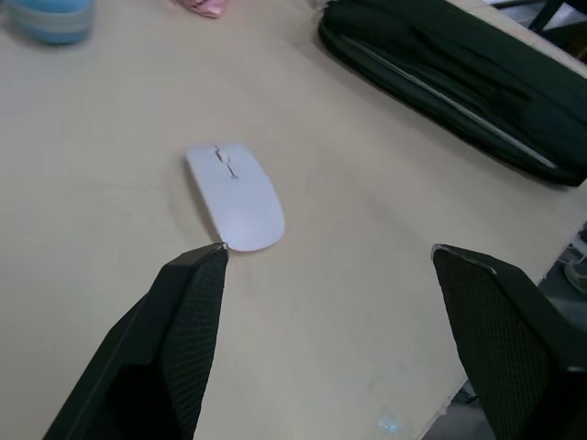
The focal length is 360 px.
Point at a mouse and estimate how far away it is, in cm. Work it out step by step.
Location: (237, 193)
Edge pixels: (206, 207), (269, 180)
Span in the image = sqrt((269 - 206)^2 + (207 - 180)^2) = 69 px
Real span: about 5.5 cm
Distance from the camera = focal length * real span / span in the image = 360 * 5.5 / 69 = 28.7 cm
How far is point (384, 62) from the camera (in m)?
0.434
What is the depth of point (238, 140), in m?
0.324
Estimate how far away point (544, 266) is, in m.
0.312
